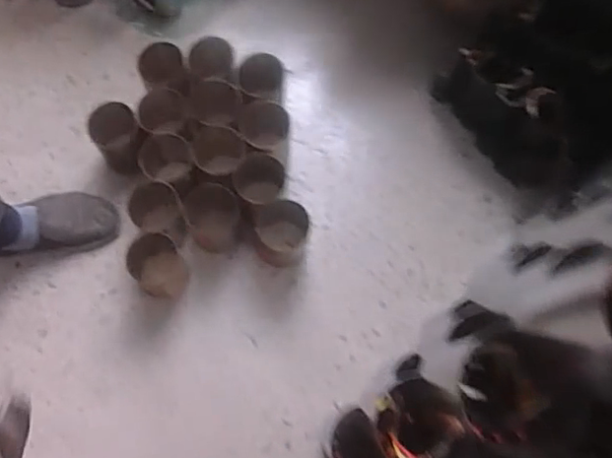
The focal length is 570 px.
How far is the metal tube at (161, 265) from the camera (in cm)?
101.4
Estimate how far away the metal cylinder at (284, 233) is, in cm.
101.8
